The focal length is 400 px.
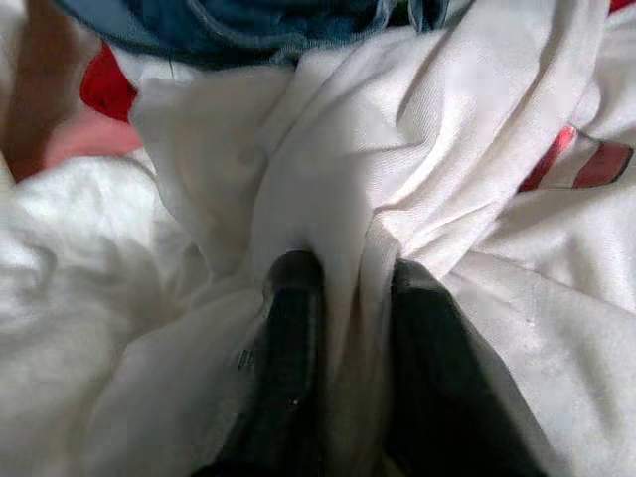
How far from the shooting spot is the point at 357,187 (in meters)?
0.09

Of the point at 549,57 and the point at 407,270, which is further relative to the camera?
the point at 549,57

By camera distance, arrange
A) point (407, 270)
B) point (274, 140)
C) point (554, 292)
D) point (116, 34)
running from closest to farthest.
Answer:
point (407, 270) < point (554, 292) < point (274, 140) < point (116, 34)

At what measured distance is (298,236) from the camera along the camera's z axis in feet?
0.30

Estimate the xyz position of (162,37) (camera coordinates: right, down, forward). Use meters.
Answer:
(-0.059, -0.075, 0.154)

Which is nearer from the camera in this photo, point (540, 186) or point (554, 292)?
point (554, 292)

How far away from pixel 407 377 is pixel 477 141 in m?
0.07

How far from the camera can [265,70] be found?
14.1 cm

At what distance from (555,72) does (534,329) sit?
80 millimetres

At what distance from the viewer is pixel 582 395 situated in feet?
0.28

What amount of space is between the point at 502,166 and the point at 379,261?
0.06 m

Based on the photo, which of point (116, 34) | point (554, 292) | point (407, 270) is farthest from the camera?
point (116, 34)

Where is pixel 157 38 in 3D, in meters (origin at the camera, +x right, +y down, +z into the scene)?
(-0.062, -0.075, 0.155)

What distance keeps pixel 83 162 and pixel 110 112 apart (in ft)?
0.13

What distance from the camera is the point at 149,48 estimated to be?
0.16m

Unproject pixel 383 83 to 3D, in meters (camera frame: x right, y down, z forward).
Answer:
(0.018, -0.041, 0.112)

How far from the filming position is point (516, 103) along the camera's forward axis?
4.66 inches

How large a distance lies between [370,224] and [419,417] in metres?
0.04

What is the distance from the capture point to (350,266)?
80 millimetres

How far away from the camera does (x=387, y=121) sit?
0.353ft

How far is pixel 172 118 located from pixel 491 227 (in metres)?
0.11

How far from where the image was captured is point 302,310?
0.219 feet
